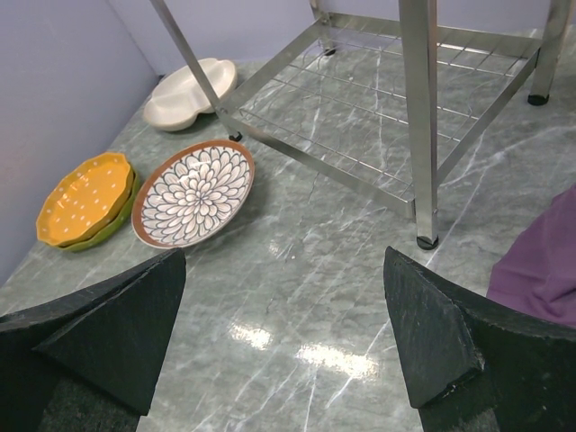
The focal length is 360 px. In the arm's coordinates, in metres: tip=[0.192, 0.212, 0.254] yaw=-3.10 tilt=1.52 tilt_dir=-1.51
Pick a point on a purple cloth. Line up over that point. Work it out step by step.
Purple cloth: at (533, 281)
Spot straight below the gripper: (380, 381)
Offset right in the picture ≈ 0.153 m
Offset up in the picture ≈ 0.072 m
Picture right, in the arm's axes = (cos(yaw), sin(yaw)) = (cos(-3.10), sin(-3.10)) = (-0.999, -0.042)
Picture up, in the arm's axes = (-sin(yaw), cos(yaw)) = (0.042, -0.999)
Move = offset right × picture right + offset up × picture up = 0.153 × (-0.999, -0.042) + 0.072 × (0.042, -0.999) = (-0.150, -0.078) m
New position = tip + move = (0.192, 0.212) + (-0.150, -0.078) = (0.042, 0.134) m
Length of the move = √((-0.150)² + (-0.078)²) = 0.169 m
Already lined up (within 0.02 m)? 0.169 ≥ 0.02, so no
